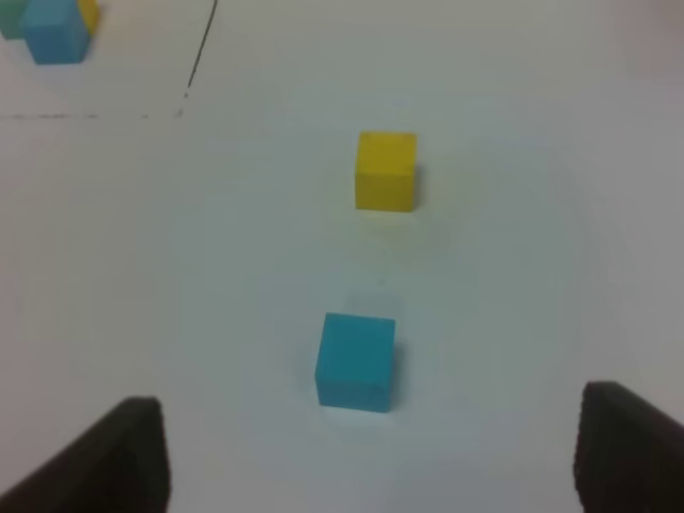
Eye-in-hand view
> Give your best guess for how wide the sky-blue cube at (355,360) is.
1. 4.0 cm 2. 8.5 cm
1
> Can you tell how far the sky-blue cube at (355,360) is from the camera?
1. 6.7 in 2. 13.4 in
2
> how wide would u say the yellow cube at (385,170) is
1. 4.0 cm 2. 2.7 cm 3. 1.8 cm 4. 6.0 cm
1
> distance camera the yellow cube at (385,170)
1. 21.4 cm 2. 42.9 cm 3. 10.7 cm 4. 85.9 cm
2
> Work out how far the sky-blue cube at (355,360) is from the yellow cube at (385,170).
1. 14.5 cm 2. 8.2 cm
1
